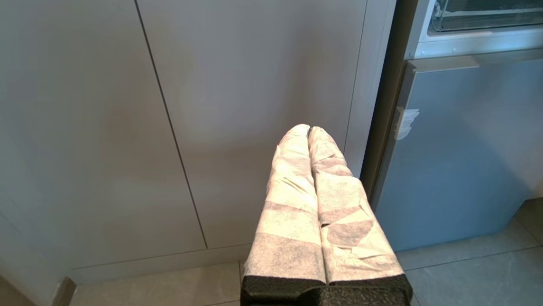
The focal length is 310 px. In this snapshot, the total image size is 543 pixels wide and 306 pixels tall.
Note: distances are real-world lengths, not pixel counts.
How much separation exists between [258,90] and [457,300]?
102.8 centimetres

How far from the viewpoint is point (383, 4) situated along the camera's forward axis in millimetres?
649

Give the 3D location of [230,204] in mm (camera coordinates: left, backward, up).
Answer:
(129, -962, -156)

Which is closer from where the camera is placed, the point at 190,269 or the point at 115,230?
the point at 115,230

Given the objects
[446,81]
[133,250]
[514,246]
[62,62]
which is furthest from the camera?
[514,246]

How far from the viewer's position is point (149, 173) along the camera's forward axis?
82.1cm

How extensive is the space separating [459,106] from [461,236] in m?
0.71

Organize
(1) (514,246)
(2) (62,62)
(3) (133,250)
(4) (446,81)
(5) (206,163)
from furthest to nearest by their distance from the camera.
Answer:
(1) (514,246), (3) (133,250), (5) (206,163), (4) (446,81), (2) (62,62)

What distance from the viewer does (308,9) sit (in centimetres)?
62.5

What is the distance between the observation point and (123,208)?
887 millimetres

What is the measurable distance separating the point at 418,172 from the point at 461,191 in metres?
0.23

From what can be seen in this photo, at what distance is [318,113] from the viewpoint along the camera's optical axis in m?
0.80

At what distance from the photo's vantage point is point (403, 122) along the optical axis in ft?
2.50

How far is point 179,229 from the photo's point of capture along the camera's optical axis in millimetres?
995

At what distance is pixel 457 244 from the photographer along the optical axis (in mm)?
1248

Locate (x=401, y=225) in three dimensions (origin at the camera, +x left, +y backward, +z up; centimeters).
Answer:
(-45.5, -107.8, -25.5)

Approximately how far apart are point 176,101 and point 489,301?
124.5 centimetres

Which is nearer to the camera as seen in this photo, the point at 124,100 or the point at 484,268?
the point at 124,100

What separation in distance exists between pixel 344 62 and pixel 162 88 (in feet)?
1.35

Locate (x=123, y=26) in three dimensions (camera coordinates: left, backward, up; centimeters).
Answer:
(27.5, -58.1, 23.4)

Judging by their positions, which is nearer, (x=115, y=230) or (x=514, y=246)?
(x=115, y=230)

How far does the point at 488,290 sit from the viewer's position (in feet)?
3.65

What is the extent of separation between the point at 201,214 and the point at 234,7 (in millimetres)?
613
